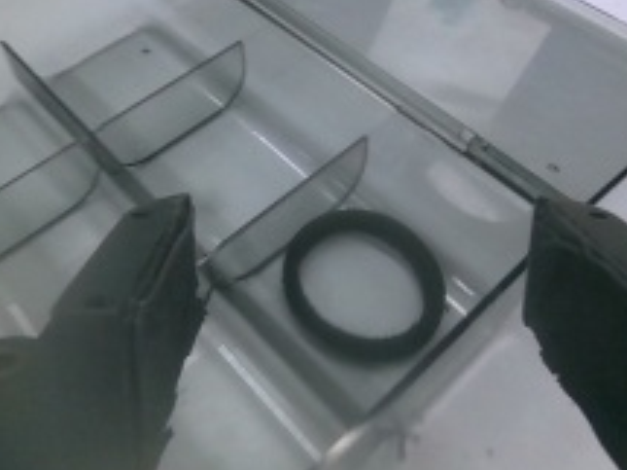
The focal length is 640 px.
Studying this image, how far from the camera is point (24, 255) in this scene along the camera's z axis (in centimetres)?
19.4

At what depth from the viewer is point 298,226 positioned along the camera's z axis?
0.188m

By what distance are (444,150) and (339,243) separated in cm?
4.4

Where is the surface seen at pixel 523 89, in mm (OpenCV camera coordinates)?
(76, -53, 227)

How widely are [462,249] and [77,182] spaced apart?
12.4 cm

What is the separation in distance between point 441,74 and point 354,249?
0.083 m

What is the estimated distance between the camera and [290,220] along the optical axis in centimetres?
18.2

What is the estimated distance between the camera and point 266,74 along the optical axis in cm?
21.1

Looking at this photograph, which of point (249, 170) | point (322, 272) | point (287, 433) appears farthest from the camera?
point (249, 170)

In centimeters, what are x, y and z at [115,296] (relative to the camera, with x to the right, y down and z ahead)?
(-2.3, 0.7, 7.3)

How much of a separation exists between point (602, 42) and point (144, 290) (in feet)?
0.733

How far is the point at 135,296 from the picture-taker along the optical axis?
7.2 centimetres

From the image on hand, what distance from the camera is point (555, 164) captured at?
20.9 centimetres

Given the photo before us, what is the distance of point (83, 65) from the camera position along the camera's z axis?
23.8 cm

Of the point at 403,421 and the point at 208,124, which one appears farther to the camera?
the point at 208,124

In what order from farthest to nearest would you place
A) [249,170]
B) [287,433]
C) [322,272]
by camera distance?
[249,170] > [322,272] > [287,433]

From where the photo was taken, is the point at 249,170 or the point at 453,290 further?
the point at 249,170

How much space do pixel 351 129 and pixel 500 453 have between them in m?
0.099

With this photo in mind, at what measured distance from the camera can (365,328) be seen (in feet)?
0.578

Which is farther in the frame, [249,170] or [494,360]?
[249,170]

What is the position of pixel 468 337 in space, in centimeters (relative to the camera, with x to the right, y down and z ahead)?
(3.5, 2.3, 14.5)

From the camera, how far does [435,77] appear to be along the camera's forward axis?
231 millimetres

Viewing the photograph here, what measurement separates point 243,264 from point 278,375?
0.031 metres
